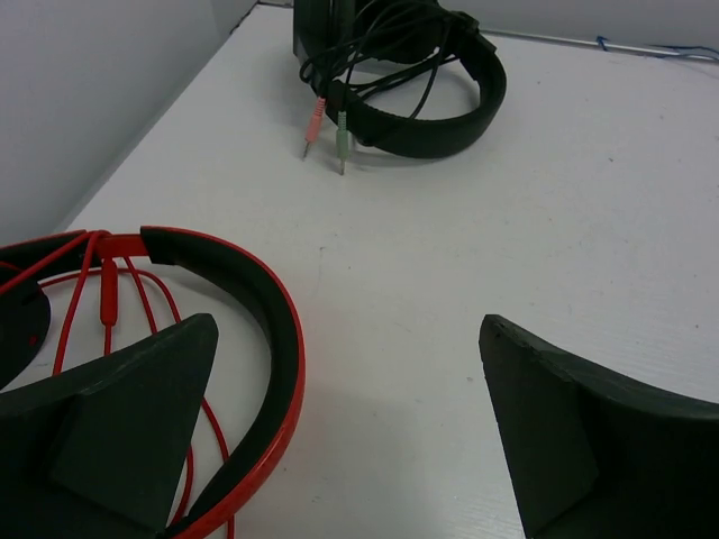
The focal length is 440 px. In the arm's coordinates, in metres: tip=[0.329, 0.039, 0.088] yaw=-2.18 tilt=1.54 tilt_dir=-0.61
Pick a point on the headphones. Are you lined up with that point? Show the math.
Headphones: pixel (340, 34)
Where the gripper would land if it went straight down: (352, 420)
Gap right in the image ≈ -0.009 m
Gap up in the image ≈ 0.254 m
Image right, in the arm's axes = (cos(yaw), sin(yaw)) = (cos(-2.18), sin(-2.18)) = (-0.572, -0.820)
Image up, in the arm's axes = (-sin(yaw), cos(yaw)) = (0.820, -0.572)
Move = gap right * image right + gap up * image up = -0.009 * (-0.572, -0.820) + 0.254 * (0.820, -0.572) = (0.213, -0.138) m
Target = tip + move = (0.329, 0.039) + (0.213, -0.138) = (0.542, -0.099) m
Length of the move = sqrt(0.213^2 + (-0.138)^2) = 0.254 m
Lined up (within 0.02 m)? 0.254 >= 0.02, so no
